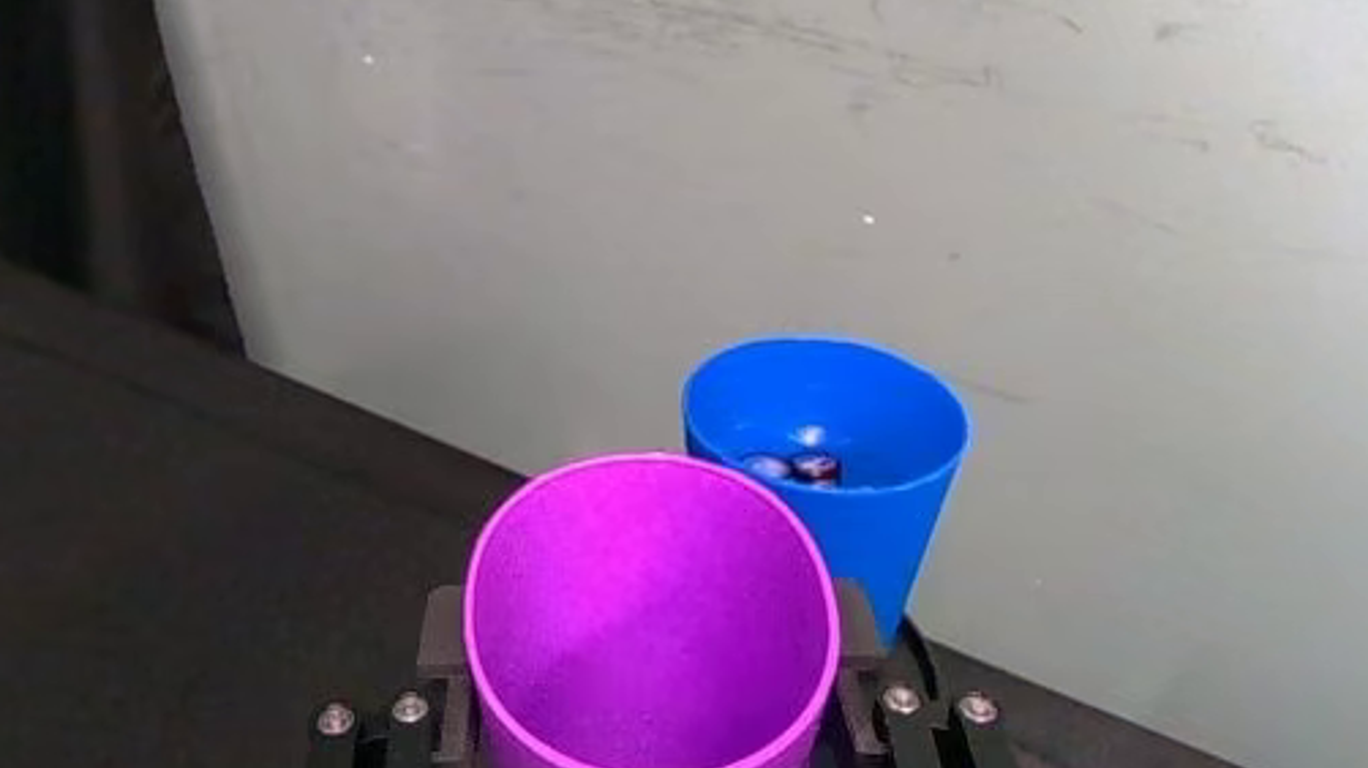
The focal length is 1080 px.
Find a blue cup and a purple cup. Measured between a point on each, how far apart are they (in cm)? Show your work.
Blue cup: at (816, 401), depth: about 27.0 cm
Purple cup: at (652, 597), depth: about 17.0 cm
Difference across the image: about 5.3 cm
Depth difference = 27.0 - 17.0 = 10.0 cm
Total distance = sqrt(difference across the image^2 + depth difference^2) = sqrt(5.3^2 + 10.0^2) = 11.3 cm
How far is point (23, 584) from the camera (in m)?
0.431
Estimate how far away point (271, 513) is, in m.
0.470
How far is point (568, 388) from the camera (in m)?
0.845
